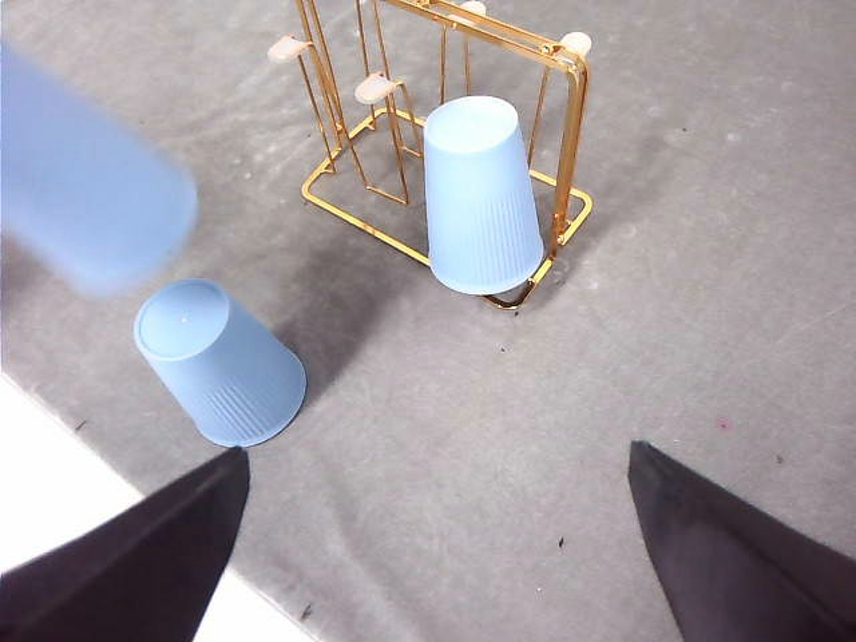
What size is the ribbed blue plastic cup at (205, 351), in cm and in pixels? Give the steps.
Actual size ≈ 12.7 cm
Edges: (151, 296), (283, 429)
Apparent size = √((283 − 151)² + (429 − 296)²) = 187 px
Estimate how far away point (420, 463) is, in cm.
40.3
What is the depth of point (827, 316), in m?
0.429
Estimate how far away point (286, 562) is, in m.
0.379
